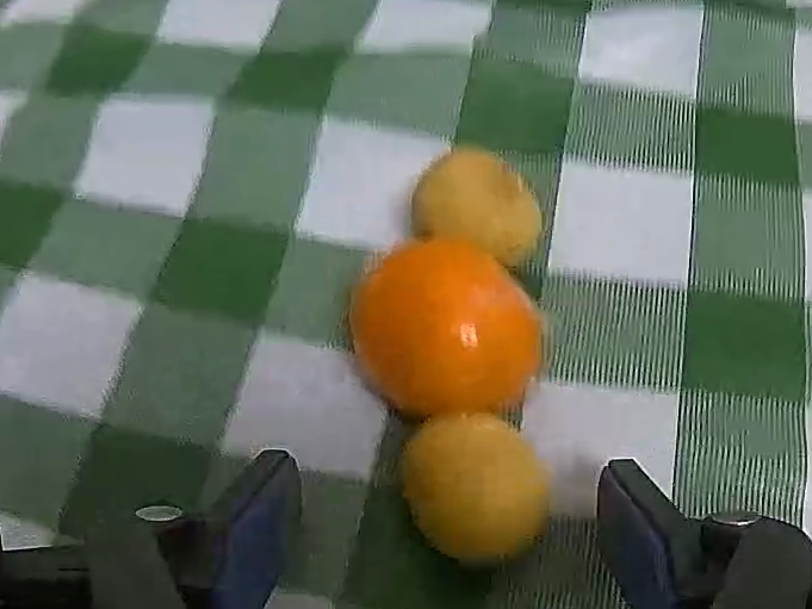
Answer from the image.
how far the small orange fruit at pixel (x=448, y=335) from the small yellow fruit at pixel (x=475, y=486) 30 millimetres
How wide is the small orange fruit at pixel (x=448, y=335), so I know how far to open the claw? 38 millimetres
Check whether the width of the small yellow fruit at pixel (x=475, y=486) is under 10 millimetres. Yes or no? no
